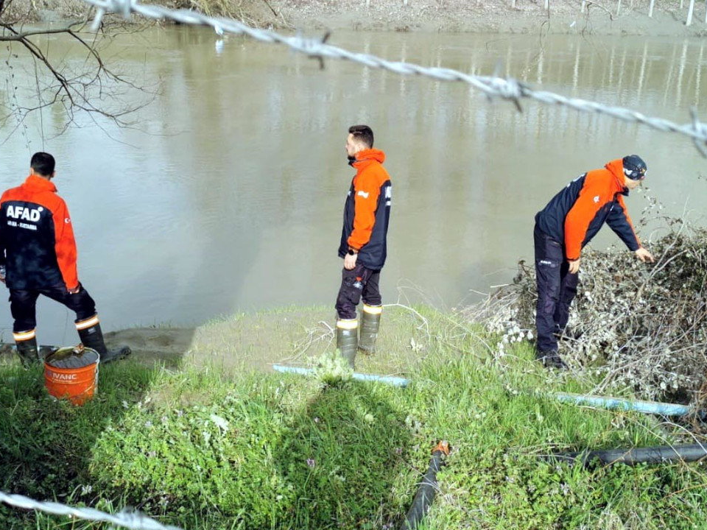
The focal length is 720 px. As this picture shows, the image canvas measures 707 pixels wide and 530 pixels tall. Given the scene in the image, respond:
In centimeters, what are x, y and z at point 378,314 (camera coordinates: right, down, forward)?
(21, 42, 601)

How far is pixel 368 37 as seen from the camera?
28.5 metres

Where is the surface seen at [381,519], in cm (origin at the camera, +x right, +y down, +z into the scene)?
(13, 124, 348)

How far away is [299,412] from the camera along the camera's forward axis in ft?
14.1

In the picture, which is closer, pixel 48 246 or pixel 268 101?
pixel 48 246

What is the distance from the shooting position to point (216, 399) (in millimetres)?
4469

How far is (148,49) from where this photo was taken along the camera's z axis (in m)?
22.5

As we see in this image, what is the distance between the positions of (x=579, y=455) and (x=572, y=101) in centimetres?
254

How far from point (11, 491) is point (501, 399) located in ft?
9.00

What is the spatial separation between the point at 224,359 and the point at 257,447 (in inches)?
87.8

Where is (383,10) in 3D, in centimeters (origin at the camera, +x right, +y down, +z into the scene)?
(132, -1123, 3167)

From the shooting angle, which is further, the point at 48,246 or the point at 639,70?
the point at 639,70

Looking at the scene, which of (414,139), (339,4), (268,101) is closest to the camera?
(414,139)

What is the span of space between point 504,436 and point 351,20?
29.2 metres

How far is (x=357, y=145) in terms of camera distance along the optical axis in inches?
210

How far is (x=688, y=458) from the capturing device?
3586 millimetres

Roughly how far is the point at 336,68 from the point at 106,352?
16770 mm

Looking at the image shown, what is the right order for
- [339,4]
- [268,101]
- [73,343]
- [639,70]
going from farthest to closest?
[339,4] → [639,70] → [268,101] → [73,343]

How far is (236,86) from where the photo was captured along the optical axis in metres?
18.2

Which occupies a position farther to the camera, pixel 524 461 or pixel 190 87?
pixel 190 87

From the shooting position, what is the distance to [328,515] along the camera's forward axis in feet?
11.5

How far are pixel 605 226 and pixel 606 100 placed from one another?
28.3 ft

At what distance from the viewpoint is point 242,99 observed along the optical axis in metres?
16.9
